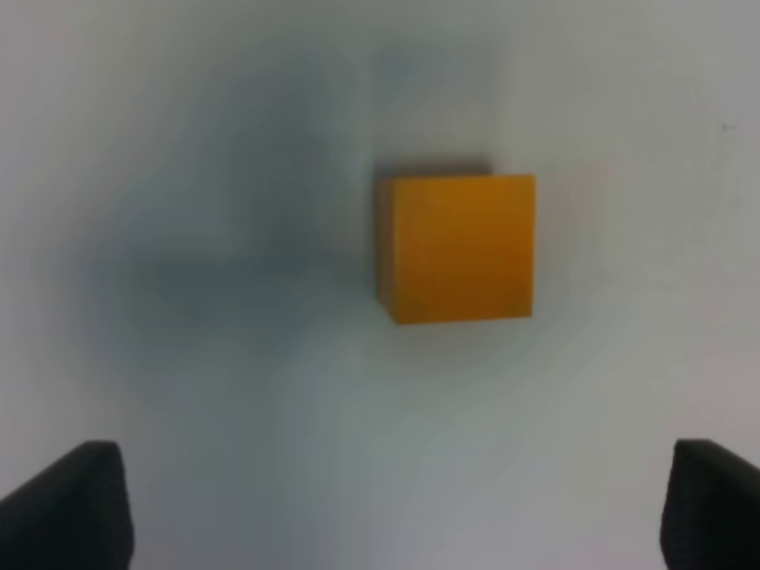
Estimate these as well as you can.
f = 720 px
How far do the fingertips need to slide left or right to match up with the orange cube (cm)? -> 2.1 centimeters right
how far do I still have to push forward to be even with the orange cube
(Unit: cm) -> ~11.6 centimeters
